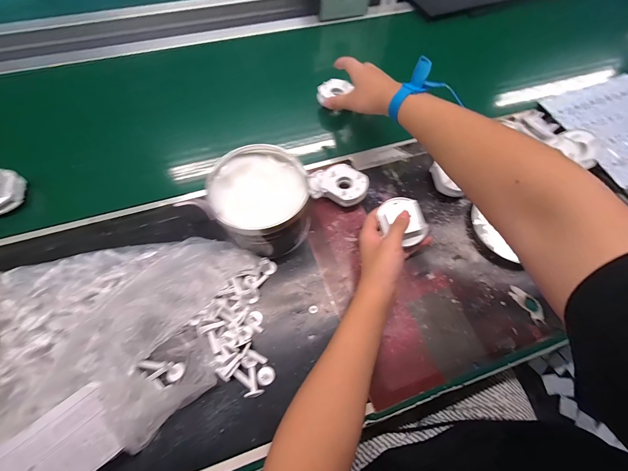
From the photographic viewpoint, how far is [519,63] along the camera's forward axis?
0.958 metres

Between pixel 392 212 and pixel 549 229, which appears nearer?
pixel 549 229

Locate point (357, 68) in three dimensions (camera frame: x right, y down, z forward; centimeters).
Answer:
(7.0, -27.2, 45.3)

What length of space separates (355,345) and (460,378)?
0.160 meters

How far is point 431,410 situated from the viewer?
1.697 ft

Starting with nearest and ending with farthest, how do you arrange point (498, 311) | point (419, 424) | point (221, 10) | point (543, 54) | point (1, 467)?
1. point (1, 467)
2. point (498, 311)
3. point (419, 424)
4. point (221, 10)
5. point (543, 54)

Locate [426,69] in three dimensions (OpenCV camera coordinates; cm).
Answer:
(14.5, -21.5, 36.1)

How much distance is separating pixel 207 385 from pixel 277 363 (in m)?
0.085

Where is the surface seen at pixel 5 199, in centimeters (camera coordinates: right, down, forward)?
(-46.3, -5.4, 41.8)

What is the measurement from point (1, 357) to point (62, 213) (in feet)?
1.147

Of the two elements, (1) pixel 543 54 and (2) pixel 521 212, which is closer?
(2) pixel 521 212

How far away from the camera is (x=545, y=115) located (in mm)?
542

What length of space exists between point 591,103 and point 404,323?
23.91 inches

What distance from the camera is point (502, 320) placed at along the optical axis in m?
0.391

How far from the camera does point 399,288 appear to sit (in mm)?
405

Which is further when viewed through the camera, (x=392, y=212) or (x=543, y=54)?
(x=543, y=54)

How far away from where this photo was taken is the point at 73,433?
0.285 meters

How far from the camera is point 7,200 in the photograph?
0.419 m

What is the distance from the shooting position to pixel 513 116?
21.62 inches

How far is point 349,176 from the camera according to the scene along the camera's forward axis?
44.3cm

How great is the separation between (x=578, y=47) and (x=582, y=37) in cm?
3.1

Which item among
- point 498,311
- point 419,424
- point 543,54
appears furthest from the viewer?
point 543,54

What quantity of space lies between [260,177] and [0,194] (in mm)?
395
